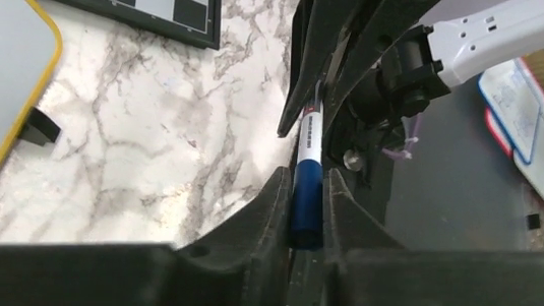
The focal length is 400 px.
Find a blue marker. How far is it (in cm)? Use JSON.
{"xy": [306, 219], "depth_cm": 12.2}
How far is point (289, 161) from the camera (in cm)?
45.3
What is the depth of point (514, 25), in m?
0.40
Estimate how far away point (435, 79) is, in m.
0.43
